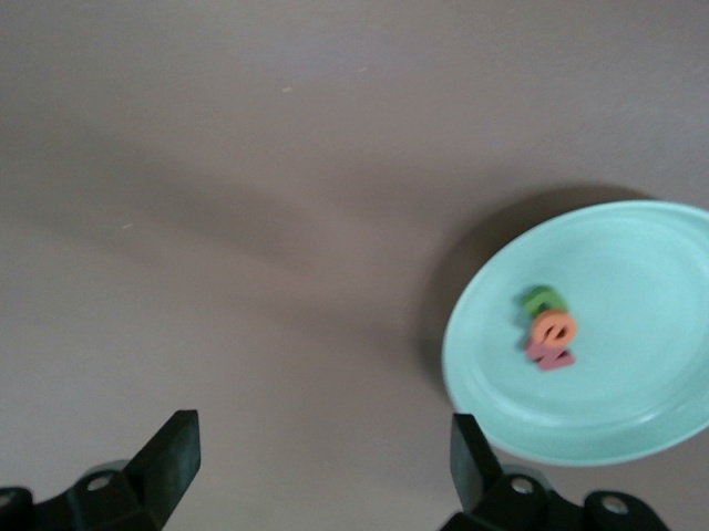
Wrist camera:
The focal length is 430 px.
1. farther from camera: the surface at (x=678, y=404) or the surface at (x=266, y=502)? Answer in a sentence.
The surface at (x=266, y=502) is deeper.
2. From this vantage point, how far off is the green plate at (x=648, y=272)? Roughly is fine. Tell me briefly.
27 cm from the camera.
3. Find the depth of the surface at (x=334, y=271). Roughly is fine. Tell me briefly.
Looks like 29 cm.
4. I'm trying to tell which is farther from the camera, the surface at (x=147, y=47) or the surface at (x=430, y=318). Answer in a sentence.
That's the surface at (x=430, y=318).
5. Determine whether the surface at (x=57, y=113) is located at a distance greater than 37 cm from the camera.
No.
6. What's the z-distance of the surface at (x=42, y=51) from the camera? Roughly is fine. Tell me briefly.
Approximately 24 cm.
